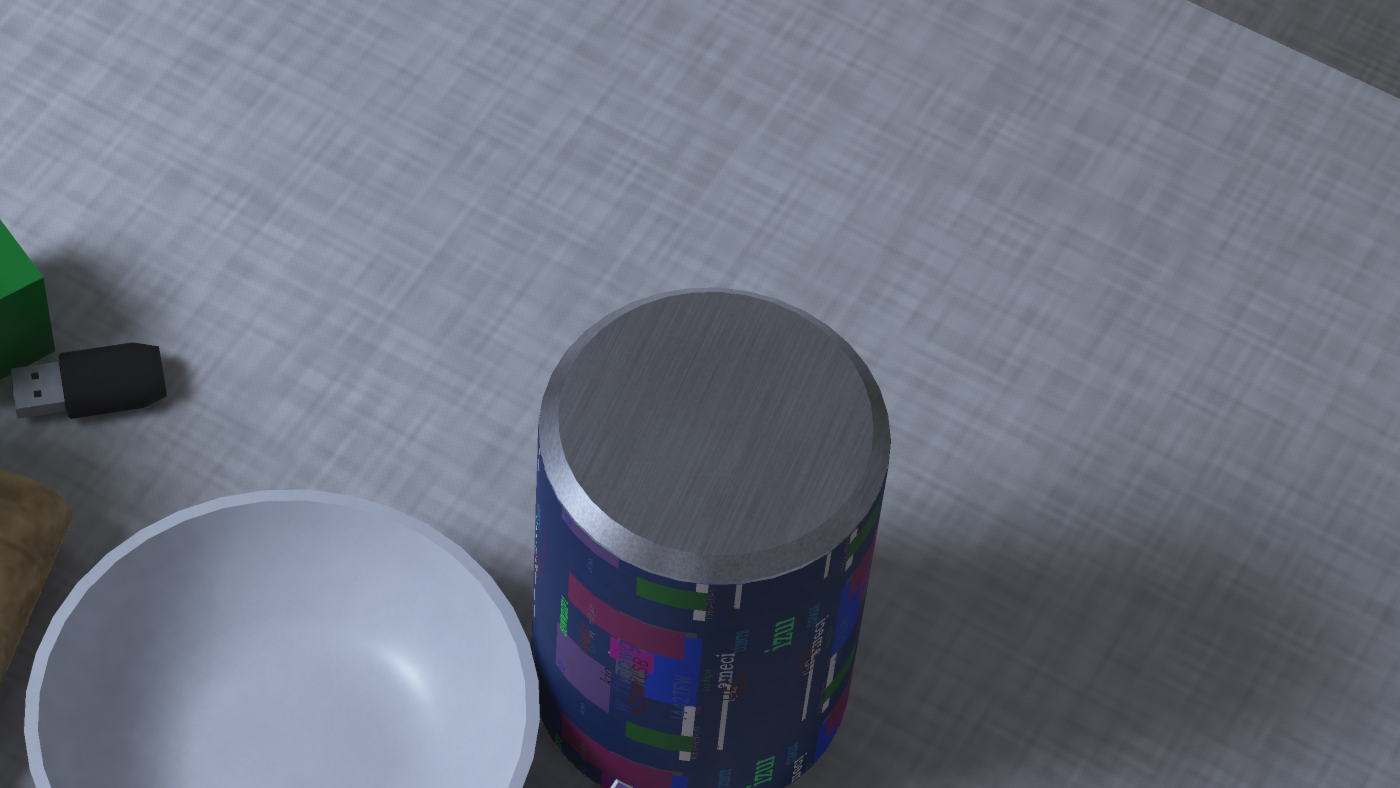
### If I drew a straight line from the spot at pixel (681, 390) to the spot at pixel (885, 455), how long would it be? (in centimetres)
~4.5 cm

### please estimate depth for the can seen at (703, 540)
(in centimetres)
~76.4 cm

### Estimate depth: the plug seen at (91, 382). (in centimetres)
~89.9 cm

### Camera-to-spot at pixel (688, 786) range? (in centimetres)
~83.7 cm

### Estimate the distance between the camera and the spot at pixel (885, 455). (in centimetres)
~78.2 cm

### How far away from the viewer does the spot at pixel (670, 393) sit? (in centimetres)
~78.4 cm

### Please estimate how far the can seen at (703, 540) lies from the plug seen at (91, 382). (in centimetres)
~20.2 cm

